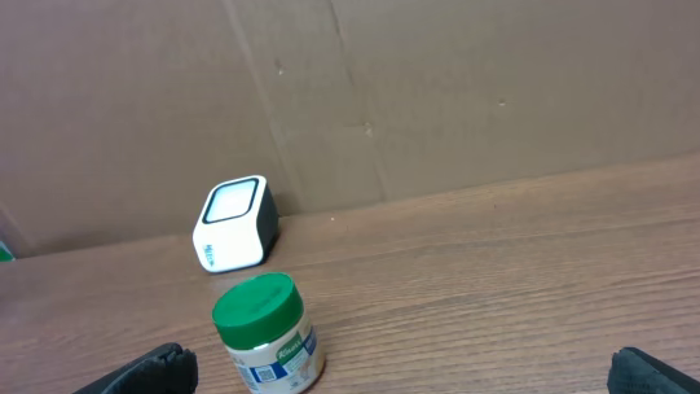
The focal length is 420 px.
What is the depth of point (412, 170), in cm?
63.2
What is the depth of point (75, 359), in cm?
46.1
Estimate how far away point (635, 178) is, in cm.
53.6
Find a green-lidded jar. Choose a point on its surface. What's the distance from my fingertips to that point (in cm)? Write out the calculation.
Where the fingertips would meet: at (409, 367), depth ≈ 9.5 cm
Green-lidded jar: at (260, 318), depth ≈ 30.2 cm
Ahead = object depth - fingertip depth = 30.2 - 9.5 = 20.7 cm
Right of the fingertips ≈ -10.8 cm
Down from the fingertips ≈ 4.1 cm
Straight-line distance = sqrt(ahead^2 + right^2 + down^2) = sqrt(20.7^2 + (-10.8)^2 + 4.1^2) = 23.7 cm
